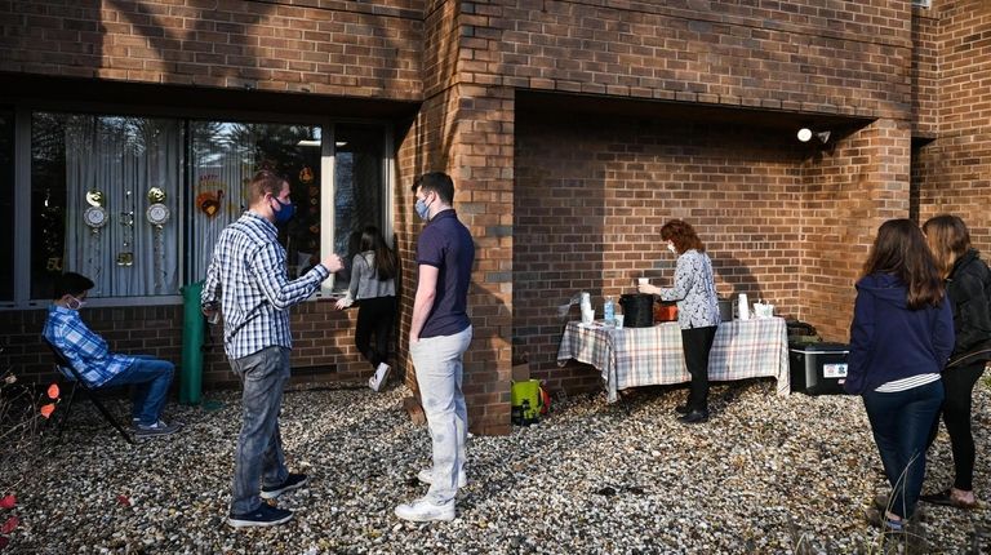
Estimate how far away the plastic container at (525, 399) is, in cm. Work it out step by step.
Opposite edges: (527, 379), (527, 425)
Real span ≈ 38.7 cm
Apparent span = 425 − 379 = 46 px
Focal length ≈ 830 px
Depth = focal length × real span ÷ apparent span = 830 × 38.7 ÷ 46 = 698.3 cm
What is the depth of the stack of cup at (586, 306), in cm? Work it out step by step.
Opposite edges: (585, 291), (588, 325)
Real span ≈ 32.1 cm
Apparent span = √((588 − 585)² + (325 − 291)²) = 34 px
Depth = focal length × real span ÷ apparent span = 830 × 32.1 ÷ 34 = 783.6 cm
